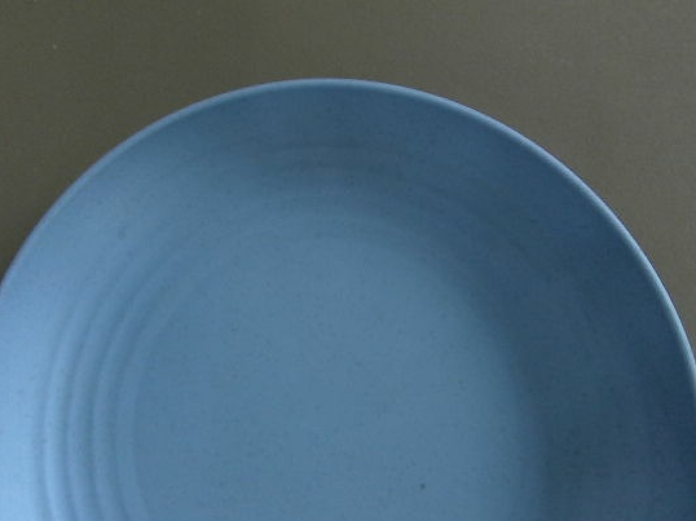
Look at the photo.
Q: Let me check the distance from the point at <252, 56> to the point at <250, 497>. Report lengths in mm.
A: Roughly 159 millimeters.
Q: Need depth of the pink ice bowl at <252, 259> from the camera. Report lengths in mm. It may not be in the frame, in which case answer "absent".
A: absent
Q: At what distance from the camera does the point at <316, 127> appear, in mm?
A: 196 millimeters or so.
